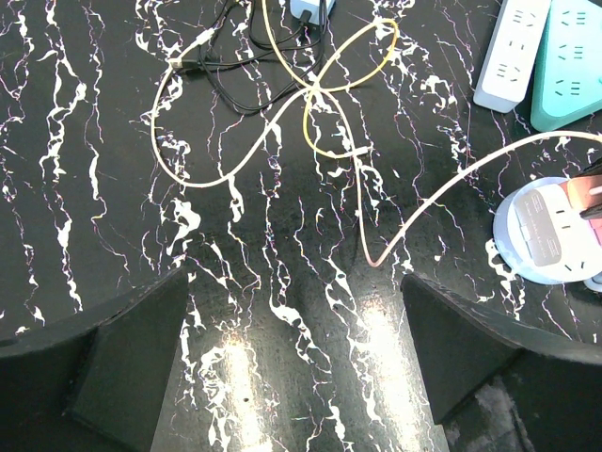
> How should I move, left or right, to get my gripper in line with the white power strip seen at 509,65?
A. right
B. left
A.
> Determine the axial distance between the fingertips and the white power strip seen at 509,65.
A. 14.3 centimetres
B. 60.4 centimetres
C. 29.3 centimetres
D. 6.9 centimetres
C.
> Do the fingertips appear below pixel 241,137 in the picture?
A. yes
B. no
A.
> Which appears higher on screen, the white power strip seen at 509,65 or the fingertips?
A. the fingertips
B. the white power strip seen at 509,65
B.
